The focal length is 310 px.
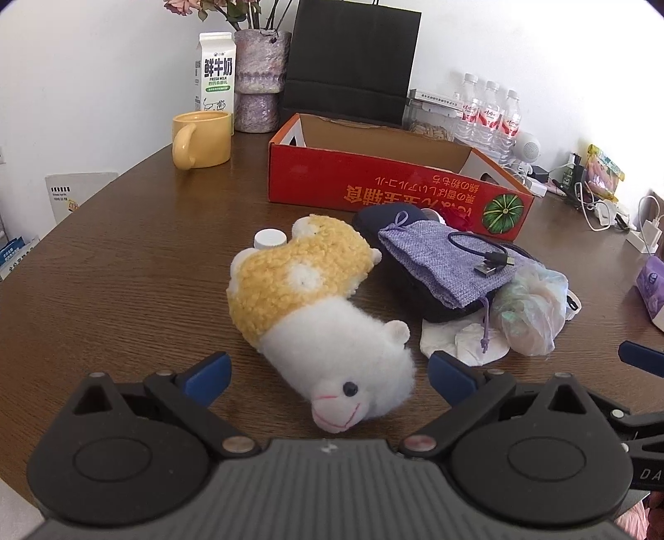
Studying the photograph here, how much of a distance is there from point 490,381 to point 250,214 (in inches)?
11.55

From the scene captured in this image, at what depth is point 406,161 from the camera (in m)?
0.525

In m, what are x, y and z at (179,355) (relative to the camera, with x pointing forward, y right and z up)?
(0.174, -0.095, -0.049)

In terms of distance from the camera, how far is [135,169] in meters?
0.412

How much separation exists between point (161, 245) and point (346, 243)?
18.3 cm

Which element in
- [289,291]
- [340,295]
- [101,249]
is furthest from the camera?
[101,249]

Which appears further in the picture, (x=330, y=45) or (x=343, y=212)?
(x=330, y=45)

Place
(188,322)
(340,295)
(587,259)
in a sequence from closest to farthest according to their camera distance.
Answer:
(340,295)
(188,322)
(587,259)

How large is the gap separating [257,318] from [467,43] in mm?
798

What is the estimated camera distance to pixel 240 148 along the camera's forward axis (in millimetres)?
517

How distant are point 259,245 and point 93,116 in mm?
908

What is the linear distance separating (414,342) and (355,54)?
1.906ft

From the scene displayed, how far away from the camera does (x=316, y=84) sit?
55.4cm

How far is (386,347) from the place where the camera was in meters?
0.148

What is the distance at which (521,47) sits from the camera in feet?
1.693

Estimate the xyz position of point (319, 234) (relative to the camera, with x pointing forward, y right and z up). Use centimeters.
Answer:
(18.8, -0.7, 2.6)

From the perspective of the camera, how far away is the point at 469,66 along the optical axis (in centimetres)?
57.9

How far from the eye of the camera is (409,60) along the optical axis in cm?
49.9

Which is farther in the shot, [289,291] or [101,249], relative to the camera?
[101,249]

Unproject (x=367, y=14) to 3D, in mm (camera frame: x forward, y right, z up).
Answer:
(455, 75, 529)

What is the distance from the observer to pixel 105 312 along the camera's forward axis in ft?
0.616

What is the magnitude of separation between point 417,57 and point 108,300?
2.511 feet

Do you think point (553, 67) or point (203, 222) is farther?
point (553, 67)
